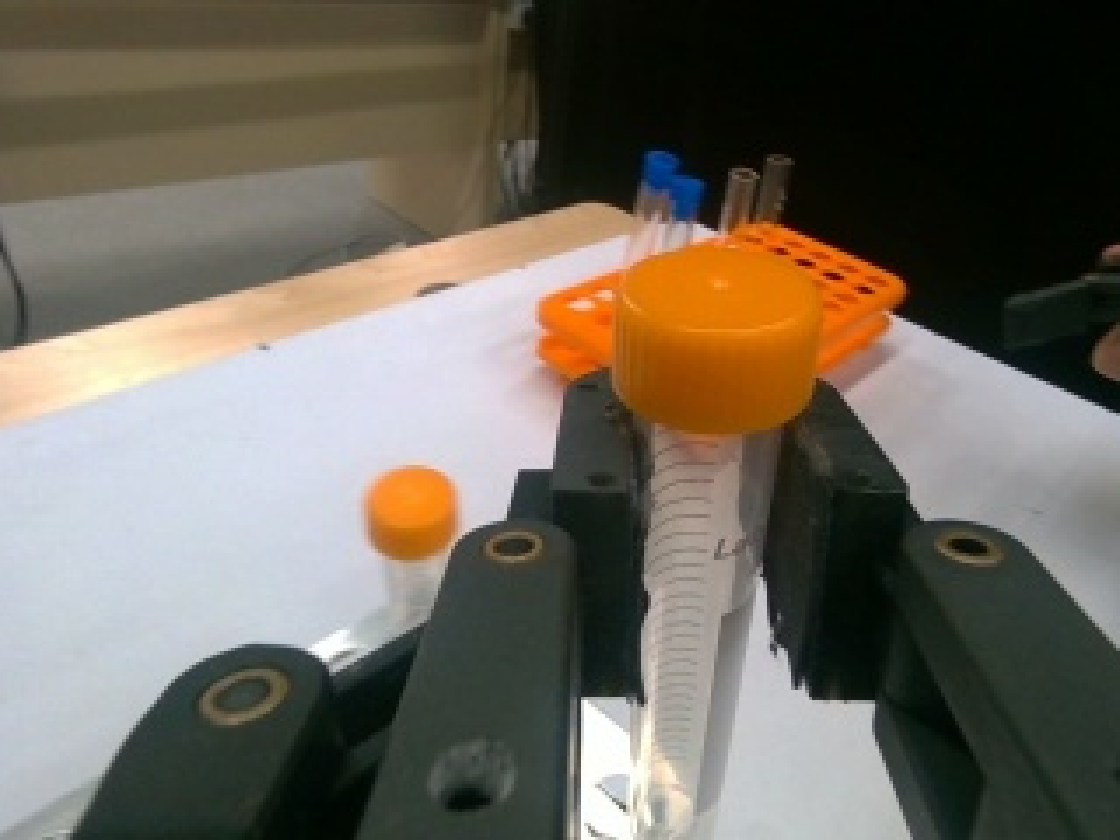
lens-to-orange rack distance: 50.5 cm
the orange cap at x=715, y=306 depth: 8.4 cm
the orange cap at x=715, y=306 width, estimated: 2.2 cm
